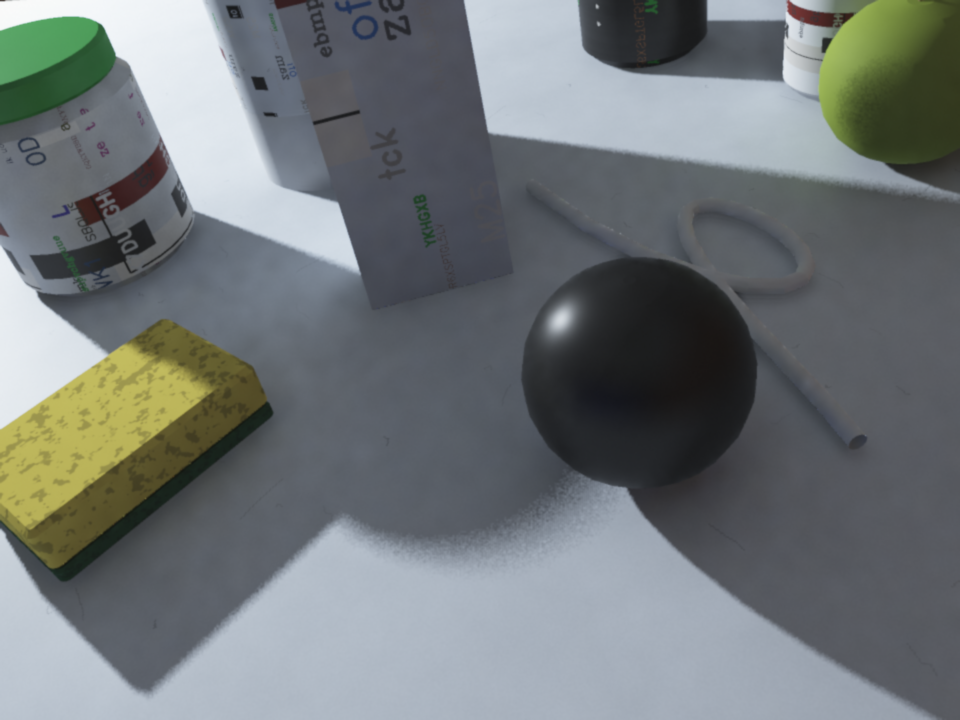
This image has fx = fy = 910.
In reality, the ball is 6.3cm wide.
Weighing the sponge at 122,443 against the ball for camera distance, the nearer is the ball.
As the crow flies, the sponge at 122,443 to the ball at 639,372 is 16.9cm.
